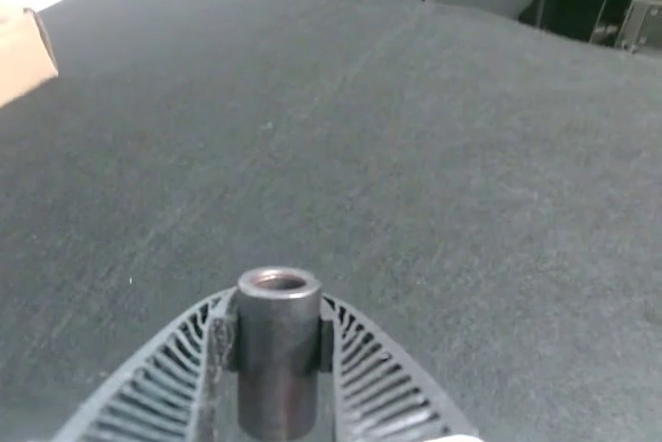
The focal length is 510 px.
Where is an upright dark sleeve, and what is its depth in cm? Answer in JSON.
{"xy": [277, 350], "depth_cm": 11.9}
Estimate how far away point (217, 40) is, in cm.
41.0
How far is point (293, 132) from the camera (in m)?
0.32
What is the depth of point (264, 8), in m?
0.44
